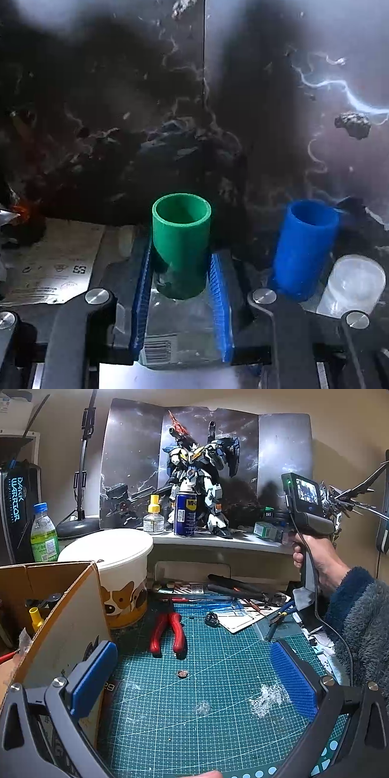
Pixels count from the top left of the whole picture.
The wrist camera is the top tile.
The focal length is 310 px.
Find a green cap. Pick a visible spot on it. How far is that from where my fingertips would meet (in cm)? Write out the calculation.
Where the fingertips would meet: pixel (181, 244), depth ≈ 12.9 cm
Green cap: pixel (181, 243), depth ≈ 10.1 cm
Forward = object depth - fingertip depth = 10.1 - 12.9 = -2.8 cm
Right of the fingertips ≈ 0.0 cm
Down from the fingertips ≈ -0.8 cm
Total distance = √(forward² + right² + down²) = √((-2.8)² + 0.0² + (-0.8)²) = 2.9 cm
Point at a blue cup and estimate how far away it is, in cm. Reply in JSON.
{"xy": [306, 247], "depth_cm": 9.7}
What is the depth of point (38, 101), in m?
0.195
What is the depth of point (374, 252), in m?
0.109
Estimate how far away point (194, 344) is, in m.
0.105
